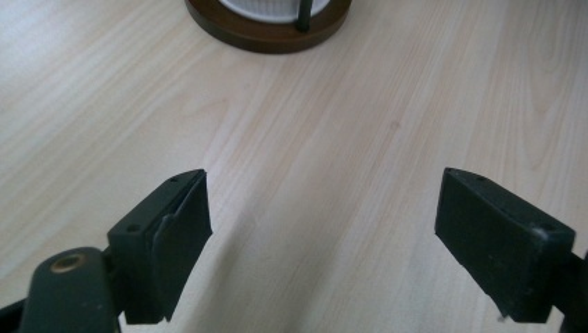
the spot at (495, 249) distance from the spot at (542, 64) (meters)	0.215
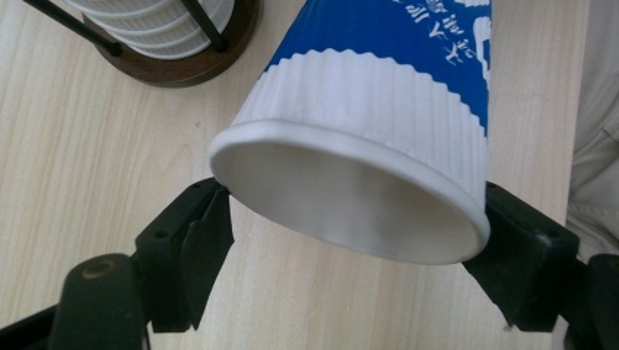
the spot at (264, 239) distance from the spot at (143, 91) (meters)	0.121
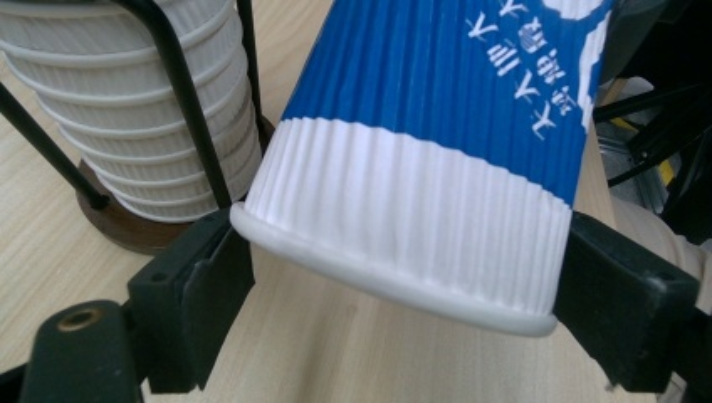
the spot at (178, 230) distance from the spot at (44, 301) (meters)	0.063
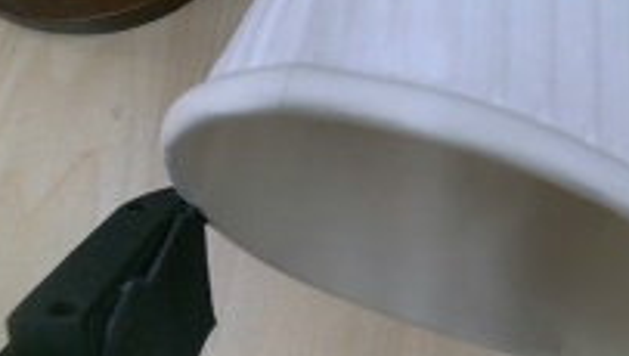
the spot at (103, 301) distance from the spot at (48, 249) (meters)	0.137
